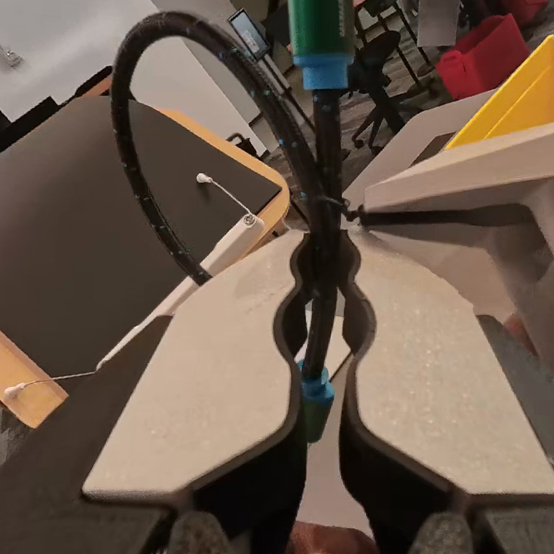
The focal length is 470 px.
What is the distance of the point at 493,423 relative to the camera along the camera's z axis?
0.226 feet

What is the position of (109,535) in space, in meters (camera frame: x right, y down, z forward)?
(-0.020, 0.032, 0.061)

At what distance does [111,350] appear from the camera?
441 mm

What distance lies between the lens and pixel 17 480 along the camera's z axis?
0.069 meters

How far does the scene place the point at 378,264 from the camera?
10.7cm

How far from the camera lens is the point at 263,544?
18.8cm

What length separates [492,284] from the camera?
443 millimetres

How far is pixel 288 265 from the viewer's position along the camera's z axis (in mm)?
109

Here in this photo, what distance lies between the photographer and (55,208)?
549 millimetres

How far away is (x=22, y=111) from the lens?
4.254 metres
